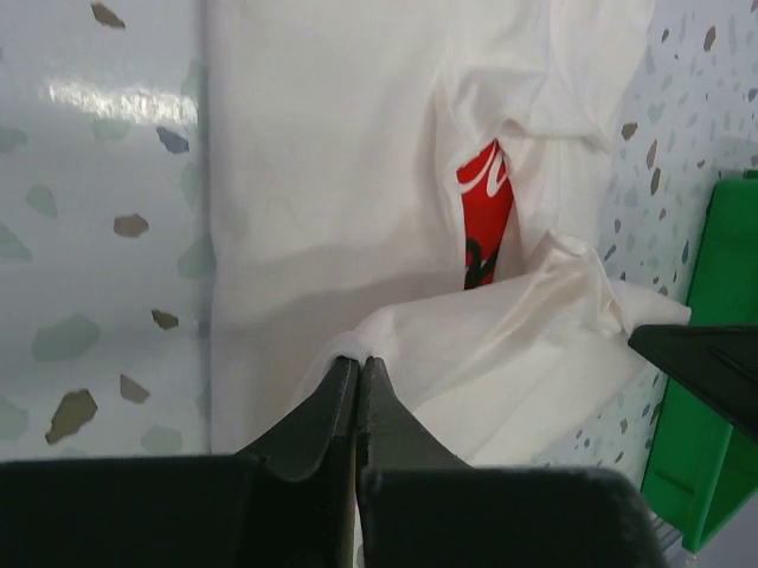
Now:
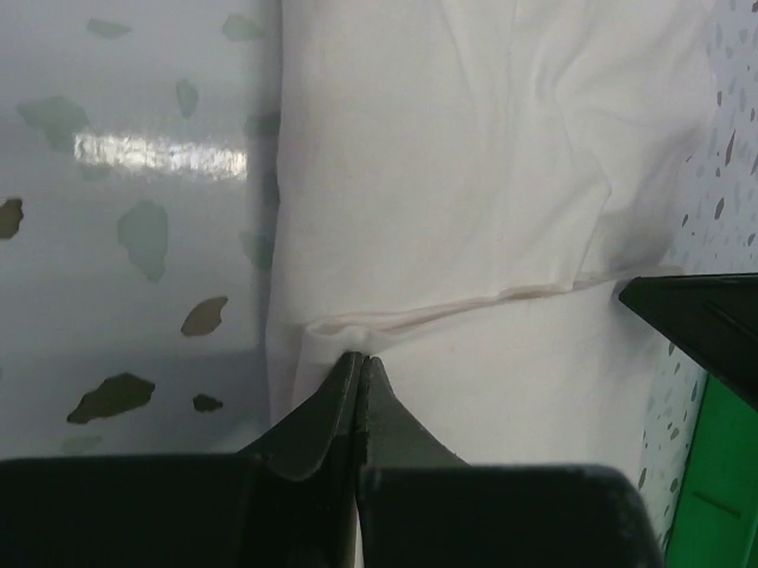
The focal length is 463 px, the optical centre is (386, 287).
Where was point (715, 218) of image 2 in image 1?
[705, 48]
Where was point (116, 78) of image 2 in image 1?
out of view
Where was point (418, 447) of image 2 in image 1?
on the gripper
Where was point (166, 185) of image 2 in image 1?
out of view
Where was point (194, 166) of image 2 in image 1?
out of view
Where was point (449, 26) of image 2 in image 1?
out of view
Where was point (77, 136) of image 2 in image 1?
out of view
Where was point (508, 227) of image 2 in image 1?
out of view
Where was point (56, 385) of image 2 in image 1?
out of view
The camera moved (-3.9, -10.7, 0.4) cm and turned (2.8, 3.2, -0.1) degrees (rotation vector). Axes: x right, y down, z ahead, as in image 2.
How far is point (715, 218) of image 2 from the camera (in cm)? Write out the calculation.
Match in image 1: (705, 48)
Lens distortion: small
Corrected for the turn = (705, 48) rotated by (-2.8, -3.2, 0.1) degrees = (662, 84)
Parallax in y = 84 - 218 = -134 px
Pixels from centre = 84 - 287 = -203 px
Depth = (focal length × move down - pixels from centre × move ahead) / parallax = (463 × (-10.7) - (-203) × 0.4) / (-134) = (-4954.1 - (-81.2)) / (-134) = -4872.9 / (-134) = 36.4 cm
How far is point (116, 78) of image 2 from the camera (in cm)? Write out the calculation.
Match in image 1: out of view, so can't triangulate
Estimated depth ≈ 10.1 cm
